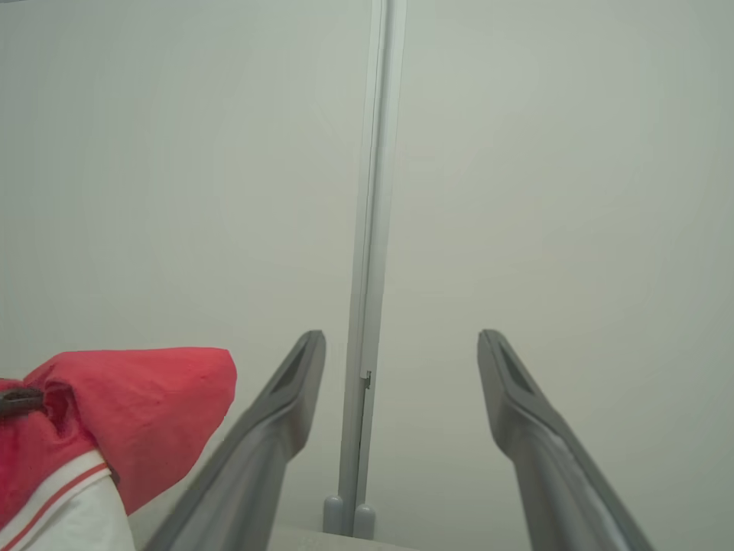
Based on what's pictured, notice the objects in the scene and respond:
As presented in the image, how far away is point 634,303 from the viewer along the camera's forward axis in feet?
1.918

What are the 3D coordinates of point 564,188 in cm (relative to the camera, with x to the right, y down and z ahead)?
(33.1, -14.6, 62.4)

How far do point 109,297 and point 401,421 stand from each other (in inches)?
26.24

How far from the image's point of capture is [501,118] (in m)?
0.658

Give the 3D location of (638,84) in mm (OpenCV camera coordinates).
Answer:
(443, -313, 601)

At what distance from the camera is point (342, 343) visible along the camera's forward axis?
2.378ft

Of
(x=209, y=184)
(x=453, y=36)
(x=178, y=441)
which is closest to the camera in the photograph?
(x=178, y=441)

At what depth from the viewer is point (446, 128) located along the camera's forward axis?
2.236 feet

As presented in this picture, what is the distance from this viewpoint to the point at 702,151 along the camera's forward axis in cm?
57.0

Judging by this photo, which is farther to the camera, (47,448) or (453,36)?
(453,36)

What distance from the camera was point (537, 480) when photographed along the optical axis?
6.4 cm

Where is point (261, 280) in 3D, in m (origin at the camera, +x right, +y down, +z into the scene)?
(-0.207, 0.011, 0.763)

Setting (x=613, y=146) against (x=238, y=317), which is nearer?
(x=613, y=146)

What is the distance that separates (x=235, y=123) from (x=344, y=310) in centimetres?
42.4

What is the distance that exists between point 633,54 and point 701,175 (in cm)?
22.7

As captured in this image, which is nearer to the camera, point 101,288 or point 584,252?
point 584,252

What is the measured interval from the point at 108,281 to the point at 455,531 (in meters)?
0.863

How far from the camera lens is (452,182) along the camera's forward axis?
674 mm

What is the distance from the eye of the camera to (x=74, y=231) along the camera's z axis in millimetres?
855

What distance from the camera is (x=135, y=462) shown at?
8.68 inches

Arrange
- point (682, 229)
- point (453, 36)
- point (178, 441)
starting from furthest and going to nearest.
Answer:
point (453, 36)
point (682, 229)
point (178, 441)

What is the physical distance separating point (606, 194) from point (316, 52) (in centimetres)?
58.2

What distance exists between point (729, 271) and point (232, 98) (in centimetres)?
92.9
